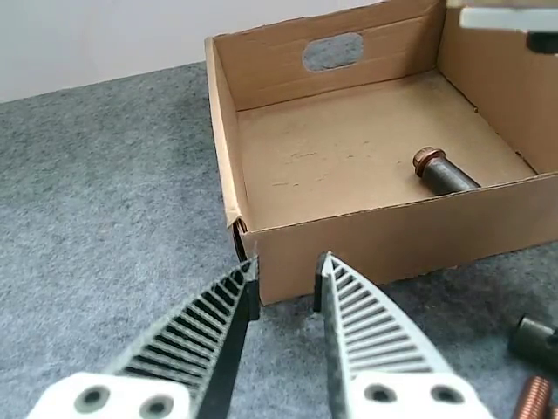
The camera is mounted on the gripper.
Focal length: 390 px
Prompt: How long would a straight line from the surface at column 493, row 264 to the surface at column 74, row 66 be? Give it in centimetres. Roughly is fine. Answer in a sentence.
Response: Going straight from the surface at column 493, row 264 to the surface at column 74, row 66 covers 40 cm.

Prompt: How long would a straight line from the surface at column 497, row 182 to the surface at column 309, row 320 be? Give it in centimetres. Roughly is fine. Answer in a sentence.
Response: Going straight from the surface at column 497, row 182 to the surface at column 309, row 320 covers 15 cm.

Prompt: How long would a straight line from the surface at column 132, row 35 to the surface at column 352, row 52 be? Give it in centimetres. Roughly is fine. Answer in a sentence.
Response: Going straight from the surface at column 132, row 35 to the surface at column 352, row 52 covers 22 cm.

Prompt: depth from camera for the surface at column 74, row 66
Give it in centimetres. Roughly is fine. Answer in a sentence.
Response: Along the camera's viewing axis, the surface at column 74, row 66 is 39 cm out.

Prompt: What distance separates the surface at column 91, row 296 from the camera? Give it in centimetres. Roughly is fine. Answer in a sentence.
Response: The estimated depth of the surface at column 91, row 296 from the camera is 22 cm.

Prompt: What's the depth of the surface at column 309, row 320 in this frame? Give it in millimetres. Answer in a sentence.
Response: From the lens, the surface at column 309, row 320 is about 193 mm away.

